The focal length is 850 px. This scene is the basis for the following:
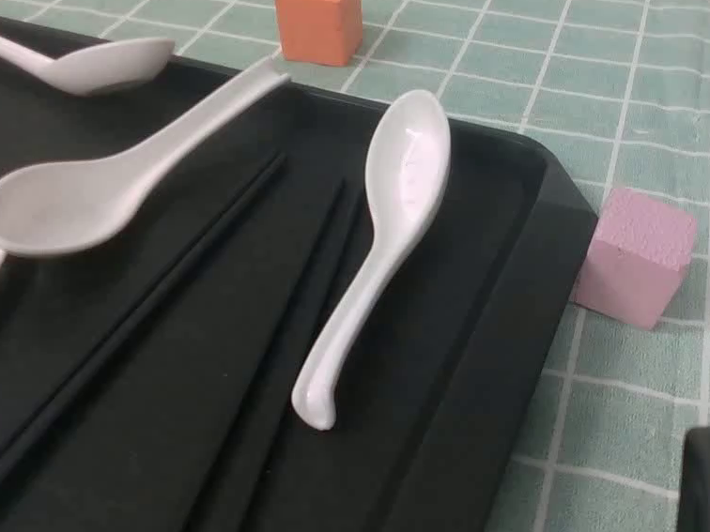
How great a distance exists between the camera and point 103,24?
1.921ft

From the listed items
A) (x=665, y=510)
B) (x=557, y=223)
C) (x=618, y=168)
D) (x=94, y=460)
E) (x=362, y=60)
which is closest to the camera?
(x=94, y=460)

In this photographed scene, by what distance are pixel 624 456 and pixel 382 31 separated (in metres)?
0.355

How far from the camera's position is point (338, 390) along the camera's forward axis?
30.9 centimetres

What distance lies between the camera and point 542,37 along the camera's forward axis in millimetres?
540

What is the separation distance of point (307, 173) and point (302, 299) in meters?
0.090

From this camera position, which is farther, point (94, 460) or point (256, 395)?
point (256, 395)

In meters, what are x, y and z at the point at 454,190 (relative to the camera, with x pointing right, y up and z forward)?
(0.047, 0.036, 0.401)

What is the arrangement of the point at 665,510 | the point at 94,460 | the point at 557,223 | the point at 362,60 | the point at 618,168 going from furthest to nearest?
the point at 362,60, the point at 618,168, the point at 557,223, the point at 665,510, the point at 94,460

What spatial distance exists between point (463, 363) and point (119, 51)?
26.1 cm

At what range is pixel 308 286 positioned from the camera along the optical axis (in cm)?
35.1

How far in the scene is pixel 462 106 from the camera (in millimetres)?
477

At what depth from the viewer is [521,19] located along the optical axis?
562 mm

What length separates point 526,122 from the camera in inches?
18.10

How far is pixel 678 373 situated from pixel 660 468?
0.047 m

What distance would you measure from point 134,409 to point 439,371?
0.107m

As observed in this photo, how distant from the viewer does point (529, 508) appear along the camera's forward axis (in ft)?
0.895

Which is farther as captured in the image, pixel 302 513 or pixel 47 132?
pixel 47 132

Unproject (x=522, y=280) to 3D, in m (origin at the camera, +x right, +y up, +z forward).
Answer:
(0.060, -0.005, 0.303)

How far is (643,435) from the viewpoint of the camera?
291 millimetres

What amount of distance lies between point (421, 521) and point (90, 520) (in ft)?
0.464

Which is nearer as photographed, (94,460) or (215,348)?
(94,460)

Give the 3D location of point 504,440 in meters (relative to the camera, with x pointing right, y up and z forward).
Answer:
(0.044, -0.052, 0.250)
